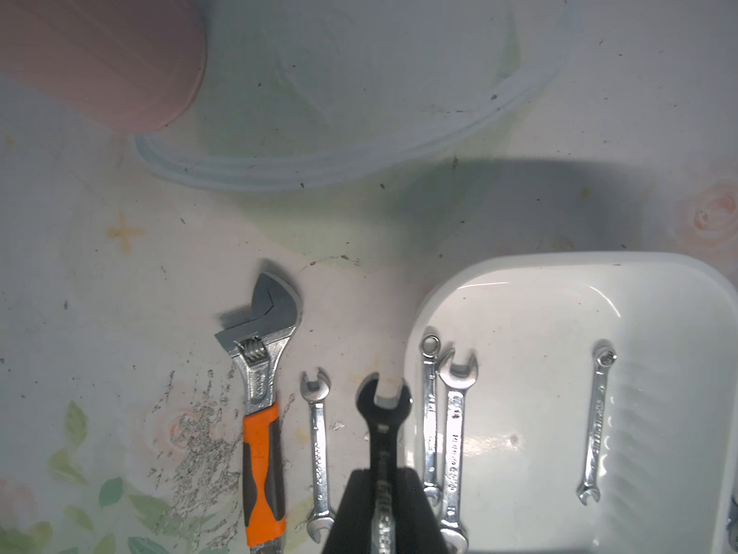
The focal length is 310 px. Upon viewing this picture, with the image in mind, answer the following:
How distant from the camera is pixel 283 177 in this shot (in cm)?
20.3

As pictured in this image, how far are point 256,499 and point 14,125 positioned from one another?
0.887 feet

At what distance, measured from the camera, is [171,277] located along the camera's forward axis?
0.696 feet

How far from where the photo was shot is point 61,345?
0.220 m

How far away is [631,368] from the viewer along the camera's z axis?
20.3 centimetres

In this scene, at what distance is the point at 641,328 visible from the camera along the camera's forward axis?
197mm

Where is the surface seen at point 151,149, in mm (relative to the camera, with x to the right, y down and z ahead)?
(-135, -74, 205)

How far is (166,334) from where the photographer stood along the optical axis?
216 millimetres

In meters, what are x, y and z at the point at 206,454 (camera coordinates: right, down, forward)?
(-0.116, 0.120, 0.223)

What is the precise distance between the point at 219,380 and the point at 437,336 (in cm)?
15.3

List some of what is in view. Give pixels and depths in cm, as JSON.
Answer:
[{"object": "dark wrench", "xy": [383, 413], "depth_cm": 8.9}]

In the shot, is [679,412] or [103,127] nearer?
[679,412]

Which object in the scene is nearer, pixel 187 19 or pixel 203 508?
pixel 187 19

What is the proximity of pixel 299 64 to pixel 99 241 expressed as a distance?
16.6 cm

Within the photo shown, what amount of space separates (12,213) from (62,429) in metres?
0.141

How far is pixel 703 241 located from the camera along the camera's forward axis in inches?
7.65

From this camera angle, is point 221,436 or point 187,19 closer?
point 187,19

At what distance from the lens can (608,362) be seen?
203 mm
